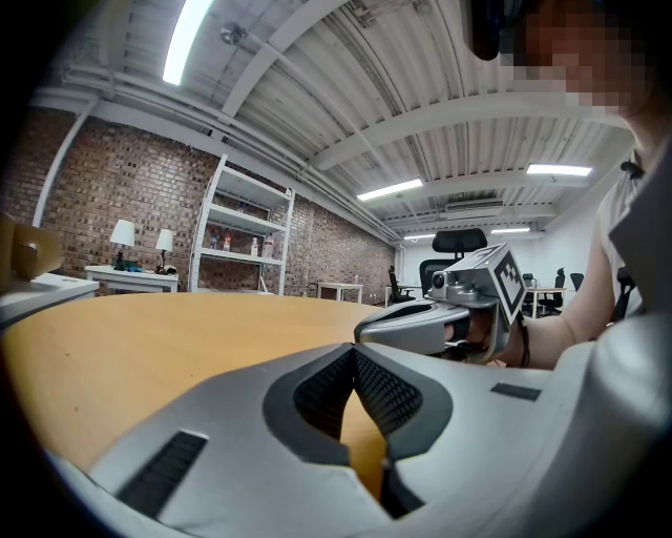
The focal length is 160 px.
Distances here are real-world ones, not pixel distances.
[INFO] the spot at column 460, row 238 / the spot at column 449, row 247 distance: 0.10 m
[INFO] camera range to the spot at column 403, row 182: 2.17 m
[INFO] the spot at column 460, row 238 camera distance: 0.91 m
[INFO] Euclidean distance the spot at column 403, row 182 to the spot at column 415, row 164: 0.67 m
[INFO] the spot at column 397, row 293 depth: 3.44 m
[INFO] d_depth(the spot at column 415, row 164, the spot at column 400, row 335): 2.28 m
